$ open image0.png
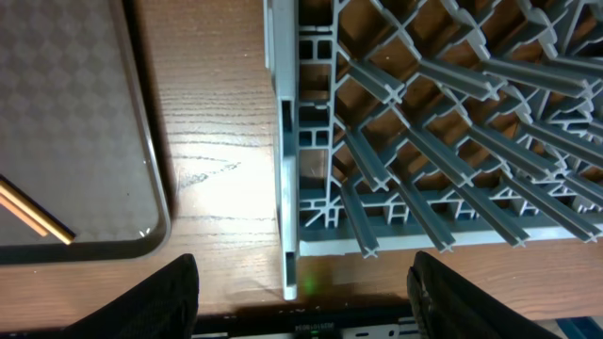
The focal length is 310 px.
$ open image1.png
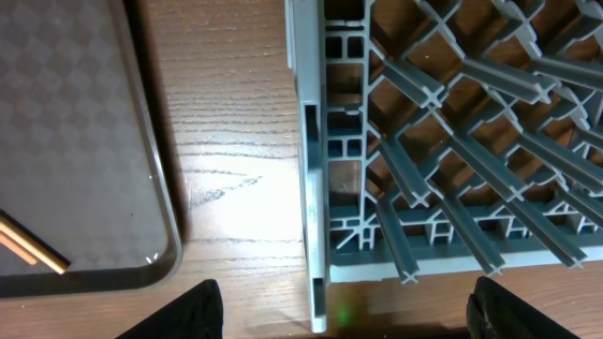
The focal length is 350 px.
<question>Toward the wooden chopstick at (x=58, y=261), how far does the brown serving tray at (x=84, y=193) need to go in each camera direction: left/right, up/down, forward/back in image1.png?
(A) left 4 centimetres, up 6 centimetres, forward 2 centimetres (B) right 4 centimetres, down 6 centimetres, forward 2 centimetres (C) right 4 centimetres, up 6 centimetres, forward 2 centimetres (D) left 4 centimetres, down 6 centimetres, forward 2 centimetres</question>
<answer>(D) left 4 centimetres, down 6 centimetres, forward 2 centimetres</answer>
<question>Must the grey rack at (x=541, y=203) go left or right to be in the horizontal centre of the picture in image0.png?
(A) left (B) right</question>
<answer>(A) left</answer>
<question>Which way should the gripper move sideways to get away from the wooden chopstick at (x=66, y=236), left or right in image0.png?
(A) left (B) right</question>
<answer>(B) right</answer>
